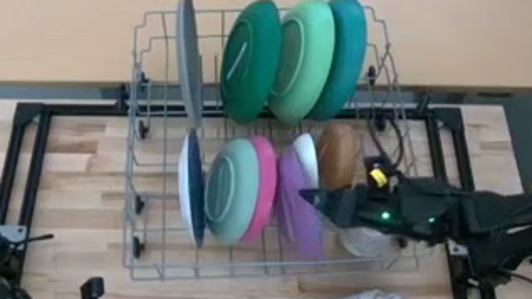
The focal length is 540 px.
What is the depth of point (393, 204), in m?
0.78
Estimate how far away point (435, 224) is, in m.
0.73
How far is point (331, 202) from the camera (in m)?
0.81
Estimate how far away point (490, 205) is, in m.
0.75
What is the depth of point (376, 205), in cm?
78.6
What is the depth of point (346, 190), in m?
0.73
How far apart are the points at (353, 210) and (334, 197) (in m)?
0.08
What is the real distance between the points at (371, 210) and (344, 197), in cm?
7.5
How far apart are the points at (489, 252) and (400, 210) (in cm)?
24.3
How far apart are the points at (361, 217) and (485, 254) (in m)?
0.28
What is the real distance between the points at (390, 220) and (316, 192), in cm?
11.7
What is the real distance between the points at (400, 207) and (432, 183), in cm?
8.1
